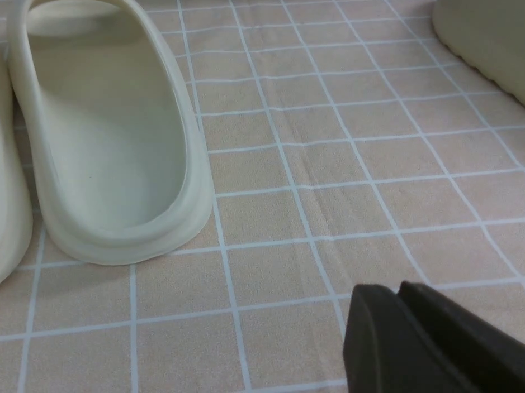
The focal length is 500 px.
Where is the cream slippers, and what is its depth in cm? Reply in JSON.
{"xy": [103, 130], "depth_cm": 31.2}
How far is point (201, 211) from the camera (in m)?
0.265
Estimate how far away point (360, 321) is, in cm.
11.0
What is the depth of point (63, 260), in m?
0.263
